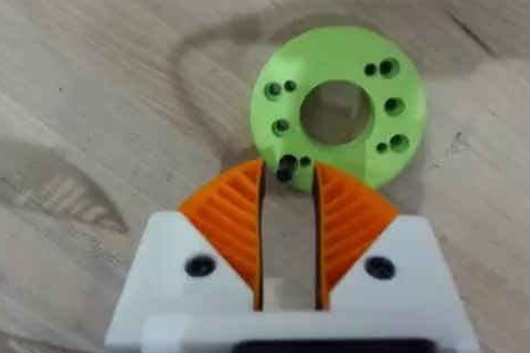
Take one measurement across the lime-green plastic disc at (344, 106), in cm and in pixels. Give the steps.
Real span ≈ 8.7 cm
Endpoints: (251, 111), (425, 103)
Span in pixels = √((425 - 251)² + (111 - 103)²) = 174 px
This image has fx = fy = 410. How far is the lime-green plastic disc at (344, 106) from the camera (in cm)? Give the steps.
Distance = focal length · real span / span in pixels = 410 · 8.7 / 174 = 20.5 cm
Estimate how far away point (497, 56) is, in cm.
21.3
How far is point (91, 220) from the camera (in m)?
0.253
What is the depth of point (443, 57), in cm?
21.5
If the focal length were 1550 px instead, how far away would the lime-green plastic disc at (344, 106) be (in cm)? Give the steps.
Distance = focal length · real span / span in pixels = 1550 · 8.7 / 174 = 77.5 cm
